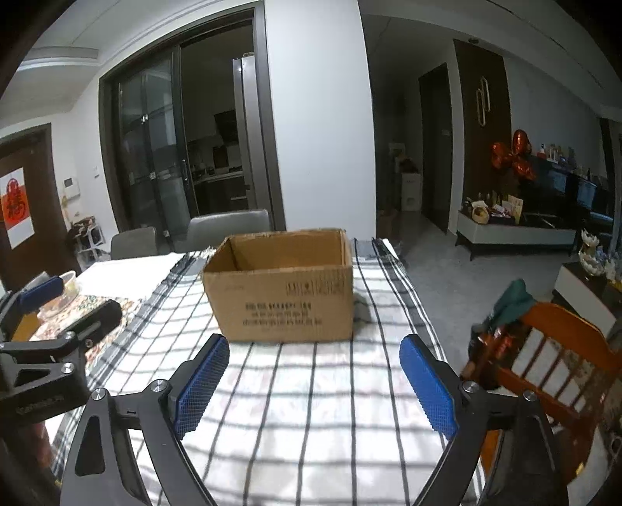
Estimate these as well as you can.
1. Need depth of the surface at <460, 398> from the camera.
Around 6.7 centimeters.
2. Need depth of the black-and-white checked cloth at <303, 409> from the camera.
Around 29.1 centimeters.
3. Need depth of the open brown cardboard box at <280, 288> from the camera.
Around 34.3 centimeters.
4. Need depth of the surface at <413, 159> from the camera.
Around 318.1 centimeters.
5. Need depth of the surface at <307, 454> from the camera.
Around 22.9 centimeters.
